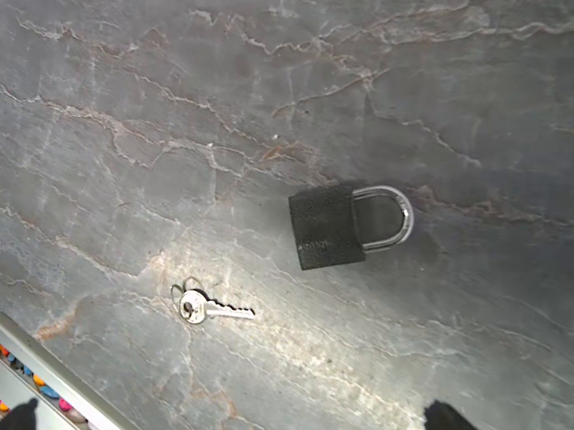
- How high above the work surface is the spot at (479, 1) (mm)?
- 0 millimetres
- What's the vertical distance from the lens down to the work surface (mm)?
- 196 millimetres
